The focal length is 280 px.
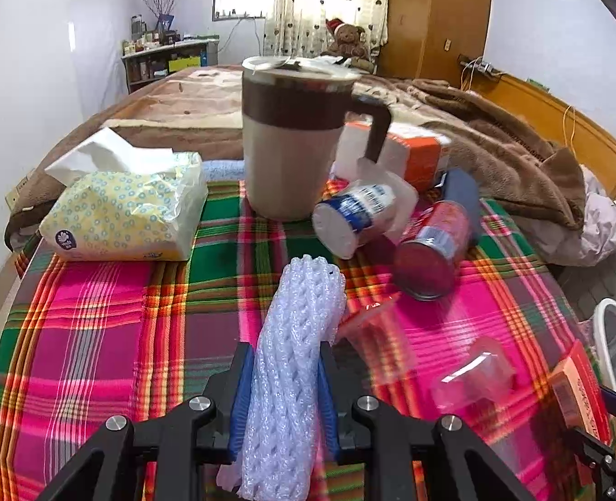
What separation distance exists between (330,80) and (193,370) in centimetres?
20.0

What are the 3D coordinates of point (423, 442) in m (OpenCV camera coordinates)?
(0.033, 0.052, 0.059)

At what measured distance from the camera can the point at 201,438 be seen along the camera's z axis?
0.058 meters

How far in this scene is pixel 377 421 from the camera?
6.4 cm

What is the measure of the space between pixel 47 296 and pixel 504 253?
0.451 meters

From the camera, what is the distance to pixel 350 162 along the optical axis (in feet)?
0.959

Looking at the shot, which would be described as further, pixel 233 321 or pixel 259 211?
pixel 259 211

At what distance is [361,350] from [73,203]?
0.235m

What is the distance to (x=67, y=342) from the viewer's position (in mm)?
132

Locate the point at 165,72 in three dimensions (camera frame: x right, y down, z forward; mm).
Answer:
(-1047, -1417, 1634)

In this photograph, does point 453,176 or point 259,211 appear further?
point 453,176

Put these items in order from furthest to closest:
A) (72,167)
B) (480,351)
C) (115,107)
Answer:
(115,107), (72,167), (480,351)

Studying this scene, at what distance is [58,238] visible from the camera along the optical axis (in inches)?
6.16

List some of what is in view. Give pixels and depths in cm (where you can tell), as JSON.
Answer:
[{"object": "red lid", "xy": [373, 321], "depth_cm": 18.0}, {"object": "red can", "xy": [431, 254], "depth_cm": 17.4}, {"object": "tissue pack", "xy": [124, 213], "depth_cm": 16.1}, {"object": "dark blue glasses case", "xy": [464, 194]}, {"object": "plaid tablecloth", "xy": [97, 331], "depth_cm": 14.4}, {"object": "white foam net sleeve", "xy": [295, 367]}]

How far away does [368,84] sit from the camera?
4.354ft

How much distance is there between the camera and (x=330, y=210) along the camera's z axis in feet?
0.637

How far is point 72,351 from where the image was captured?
0.128 m

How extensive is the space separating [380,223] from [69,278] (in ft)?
0.836
